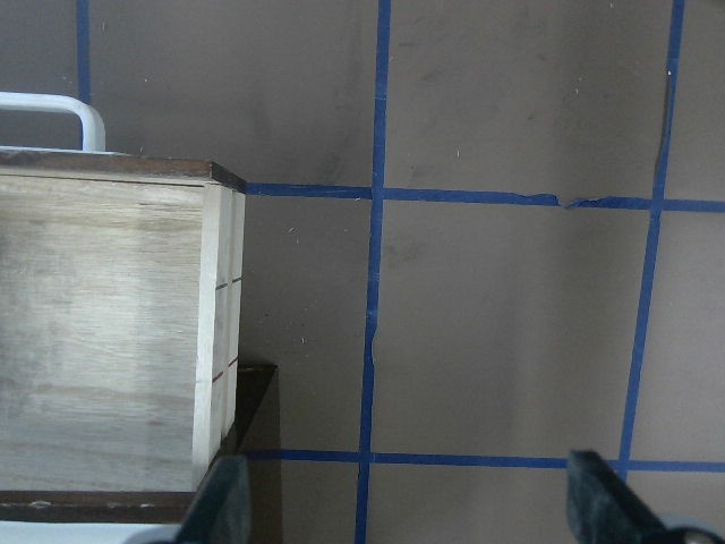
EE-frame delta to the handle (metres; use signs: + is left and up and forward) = [0.210, 0.140, 0.144]
